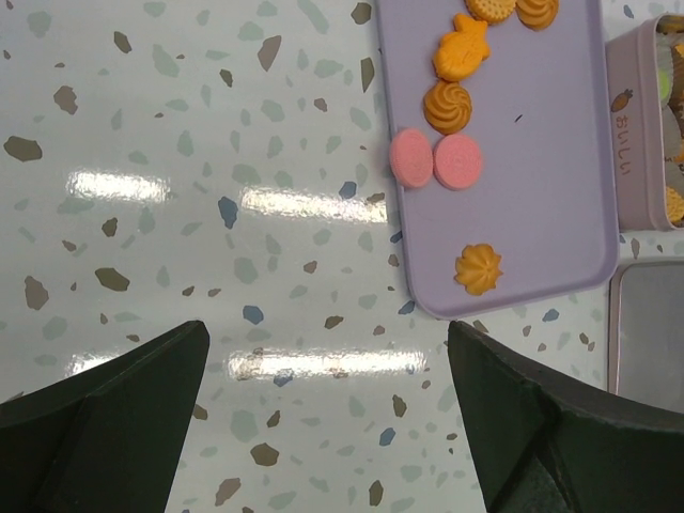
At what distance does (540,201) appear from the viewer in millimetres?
371

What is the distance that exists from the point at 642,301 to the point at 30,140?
1.746 feet

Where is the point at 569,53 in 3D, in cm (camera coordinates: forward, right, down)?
(37.4, 20.0, -18.7)

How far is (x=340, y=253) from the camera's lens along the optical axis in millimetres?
313

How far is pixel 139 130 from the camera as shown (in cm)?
26.7

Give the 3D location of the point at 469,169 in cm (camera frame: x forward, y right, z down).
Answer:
(33.6, 9.8, -7.3)

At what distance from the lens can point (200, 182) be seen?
28.0 centimetres

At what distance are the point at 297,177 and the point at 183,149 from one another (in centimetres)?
7.9

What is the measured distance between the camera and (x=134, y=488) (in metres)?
0.096

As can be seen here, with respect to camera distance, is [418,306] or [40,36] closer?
[40,36]

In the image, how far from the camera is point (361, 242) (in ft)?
1.046

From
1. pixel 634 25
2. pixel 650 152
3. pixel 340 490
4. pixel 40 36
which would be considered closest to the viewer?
pixel 40 36

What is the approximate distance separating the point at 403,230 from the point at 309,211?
7.4 cm

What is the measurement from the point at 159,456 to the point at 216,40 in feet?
0.877

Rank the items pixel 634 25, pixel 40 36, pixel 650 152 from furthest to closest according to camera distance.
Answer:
1. pixel 634 25
2. pixel 650 152
3. pixel 40 36

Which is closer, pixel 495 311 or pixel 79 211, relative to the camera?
pixel 79 211

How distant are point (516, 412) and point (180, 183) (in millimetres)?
252

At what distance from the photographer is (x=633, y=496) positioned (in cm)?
5.7

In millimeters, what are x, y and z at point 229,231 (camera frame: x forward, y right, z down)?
(287, -82, -20)

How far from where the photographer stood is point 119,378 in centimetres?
9.1

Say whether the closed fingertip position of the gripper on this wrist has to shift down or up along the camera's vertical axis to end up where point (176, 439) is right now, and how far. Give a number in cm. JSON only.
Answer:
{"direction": "down", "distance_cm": 2.8}

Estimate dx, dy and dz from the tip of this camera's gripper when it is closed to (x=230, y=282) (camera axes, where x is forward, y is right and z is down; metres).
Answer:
(0.140, -0.074, -0.009)

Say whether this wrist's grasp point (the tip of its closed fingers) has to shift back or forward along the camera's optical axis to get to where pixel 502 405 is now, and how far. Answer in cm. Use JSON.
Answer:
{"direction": "back", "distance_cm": 5.0}

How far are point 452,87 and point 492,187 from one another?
0.291 feet

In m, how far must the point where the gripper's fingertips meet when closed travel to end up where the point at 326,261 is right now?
0.164

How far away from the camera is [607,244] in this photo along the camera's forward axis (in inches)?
15.54

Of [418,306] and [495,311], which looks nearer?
[418,306]
